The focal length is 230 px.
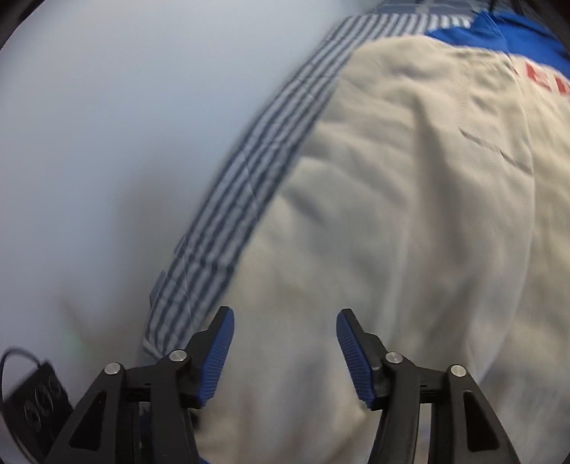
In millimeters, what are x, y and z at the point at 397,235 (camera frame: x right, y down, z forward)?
(77, 1, 147)

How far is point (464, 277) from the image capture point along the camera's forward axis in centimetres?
12.0

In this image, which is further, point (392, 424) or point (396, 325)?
point (396, 325)

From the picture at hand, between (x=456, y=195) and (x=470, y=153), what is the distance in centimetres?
4.3

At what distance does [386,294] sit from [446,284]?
0.04m

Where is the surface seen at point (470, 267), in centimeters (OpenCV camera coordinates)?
(12.5, 2.1, 12.0)

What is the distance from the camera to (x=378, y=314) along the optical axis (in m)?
0.14

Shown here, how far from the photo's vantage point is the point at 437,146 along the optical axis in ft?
0.50

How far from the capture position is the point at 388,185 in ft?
0.52

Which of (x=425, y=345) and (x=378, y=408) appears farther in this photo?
(x=425, y=345)

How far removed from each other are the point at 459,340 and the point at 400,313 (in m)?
0.05

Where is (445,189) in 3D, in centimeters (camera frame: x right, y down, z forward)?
(11.9, -3.4, 14.3)

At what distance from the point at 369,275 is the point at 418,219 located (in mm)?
53

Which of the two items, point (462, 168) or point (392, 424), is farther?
point (462, 168)

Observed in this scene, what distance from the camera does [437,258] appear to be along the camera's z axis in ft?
0.43

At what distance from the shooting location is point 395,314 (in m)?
0.14

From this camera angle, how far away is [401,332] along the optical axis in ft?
0.43

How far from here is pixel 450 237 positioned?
133 millimetres

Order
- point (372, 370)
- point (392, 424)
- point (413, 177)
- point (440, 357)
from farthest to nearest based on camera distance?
point (413, 177) > point (440, 357) > point (372, 370) > point (392, 424)

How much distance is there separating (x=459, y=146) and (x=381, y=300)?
0.14m

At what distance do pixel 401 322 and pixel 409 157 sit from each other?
12.2cm

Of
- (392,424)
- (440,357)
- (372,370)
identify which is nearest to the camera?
(392,424)

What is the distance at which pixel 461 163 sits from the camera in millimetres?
140
